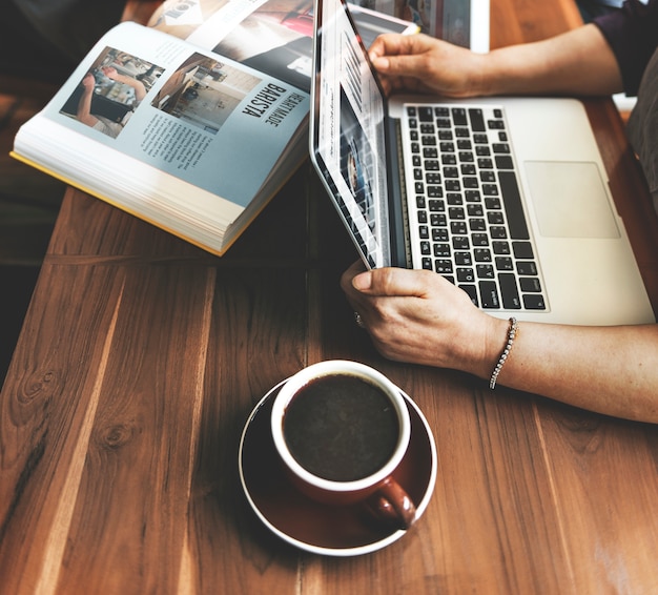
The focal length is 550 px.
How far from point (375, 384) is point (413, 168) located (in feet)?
1.35

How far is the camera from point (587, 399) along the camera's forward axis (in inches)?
23.0

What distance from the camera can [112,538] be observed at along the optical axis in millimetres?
514

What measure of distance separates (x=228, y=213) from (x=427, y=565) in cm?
44

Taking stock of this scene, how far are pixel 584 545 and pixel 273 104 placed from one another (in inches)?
24.8

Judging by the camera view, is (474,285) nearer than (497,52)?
Yes

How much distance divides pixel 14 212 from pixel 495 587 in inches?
45.1

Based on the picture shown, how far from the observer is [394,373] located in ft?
2.03

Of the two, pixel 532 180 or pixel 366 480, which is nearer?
pixel 366 480

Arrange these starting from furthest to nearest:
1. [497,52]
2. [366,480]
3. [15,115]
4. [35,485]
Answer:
1. [15,115]
2. [497,52]
3. [35,485]
4. [366,480]

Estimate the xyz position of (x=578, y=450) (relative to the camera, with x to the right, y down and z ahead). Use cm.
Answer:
(26, 16, 57)

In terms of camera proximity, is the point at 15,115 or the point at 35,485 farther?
the point at 15,115

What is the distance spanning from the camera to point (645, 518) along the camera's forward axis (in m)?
0.53

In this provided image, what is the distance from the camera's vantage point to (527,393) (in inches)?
24.0

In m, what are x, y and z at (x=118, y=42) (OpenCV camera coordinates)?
(-0.31, -0.37, 0.81)

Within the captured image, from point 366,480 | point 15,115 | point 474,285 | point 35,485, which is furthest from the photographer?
point 15,115

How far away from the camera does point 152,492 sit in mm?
537

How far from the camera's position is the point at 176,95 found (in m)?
0.76

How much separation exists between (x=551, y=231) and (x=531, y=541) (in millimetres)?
388

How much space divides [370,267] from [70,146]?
446 millimetres

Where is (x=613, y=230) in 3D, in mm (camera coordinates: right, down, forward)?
(373, -88, 727)

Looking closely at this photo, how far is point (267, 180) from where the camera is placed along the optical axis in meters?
0.71

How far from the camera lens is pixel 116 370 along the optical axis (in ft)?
2.03
